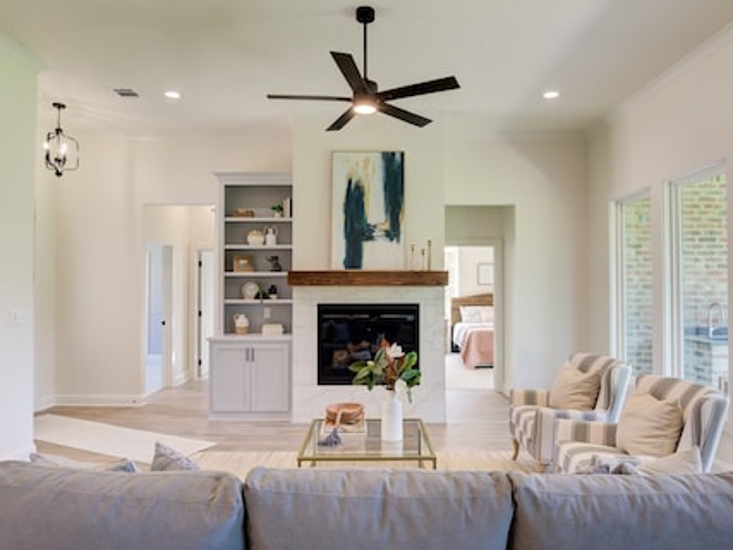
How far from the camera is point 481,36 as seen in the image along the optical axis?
3.93 m

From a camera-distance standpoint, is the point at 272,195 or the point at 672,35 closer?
the point at 672,35

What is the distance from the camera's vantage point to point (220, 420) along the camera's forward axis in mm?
5706

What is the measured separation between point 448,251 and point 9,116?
8716mm

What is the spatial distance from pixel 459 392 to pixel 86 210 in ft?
16.7

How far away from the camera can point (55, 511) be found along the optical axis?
1.28 metres

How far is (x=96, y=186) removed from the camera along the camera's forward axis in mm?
6486

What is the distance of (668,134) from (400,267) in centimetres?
266

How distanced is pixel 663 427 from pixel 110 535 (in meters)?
2.61

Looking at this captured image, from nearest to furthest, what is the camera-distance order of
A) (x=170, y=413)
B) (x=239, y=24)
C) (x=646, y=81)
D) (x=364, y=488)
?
(x=364, y=488)
(x=239, y=24)
(x=646, y=81)
(x=170, y=413)

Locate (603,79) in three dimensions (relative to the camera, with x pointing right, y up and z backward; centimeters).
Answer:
(207, 170, -478)

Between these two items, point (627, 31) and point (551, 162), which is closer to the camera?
point (627, 31)

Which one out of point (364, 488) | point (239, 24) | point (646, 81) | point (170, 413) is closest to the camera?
point (364, 488)

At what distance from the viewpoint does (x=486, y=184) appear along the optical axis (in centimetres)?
643

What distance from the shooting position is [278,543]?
1.29m

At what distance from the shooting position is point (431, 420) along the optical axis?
5563mm

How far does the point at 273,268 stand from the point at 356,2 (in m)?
3.47

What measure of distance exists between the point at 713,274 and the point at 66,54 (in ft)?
17.3

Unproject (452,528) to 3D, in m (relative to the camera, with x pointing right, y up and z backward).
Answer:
(0.20, -0.59, -1.27)

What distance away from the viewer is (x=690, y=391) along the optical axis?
2.82 m

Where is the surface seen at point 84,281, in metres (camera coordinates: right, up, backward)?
(-3.30, -0.07, -6.46)

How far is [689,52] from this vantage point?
4175mm

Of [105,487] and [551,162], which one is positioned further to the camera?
[551,162]
